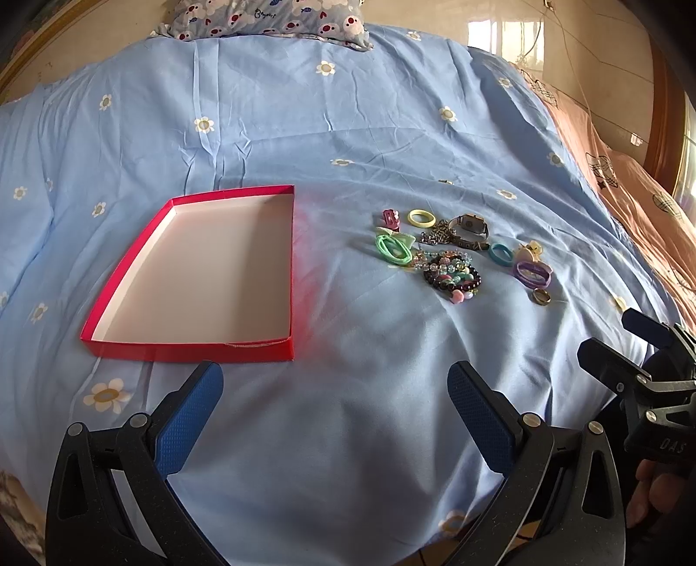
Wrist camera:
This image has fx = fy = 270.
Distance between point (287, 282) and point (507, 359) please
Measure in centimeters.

20.9

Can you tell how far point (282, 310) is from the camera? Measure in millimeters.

235

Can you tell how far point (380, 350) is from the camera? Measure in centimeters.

19.0

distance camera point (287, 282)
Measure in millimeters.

261

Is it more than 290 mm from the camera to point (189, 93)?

Yes

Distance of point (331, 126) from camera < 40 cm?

No

